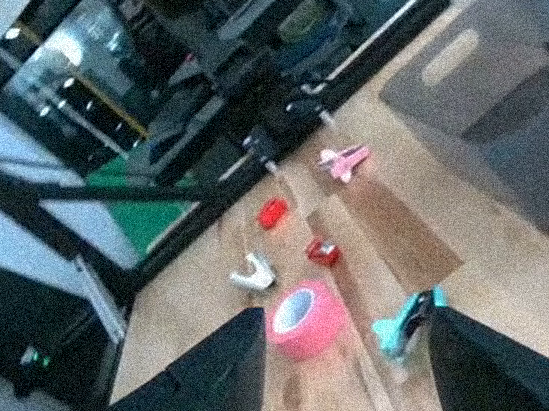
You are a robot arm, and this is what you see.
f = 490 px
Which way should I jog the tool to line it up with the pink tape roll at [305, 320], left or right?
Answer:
left
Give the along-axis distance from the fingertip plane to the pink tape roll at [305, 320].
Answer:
22 cm
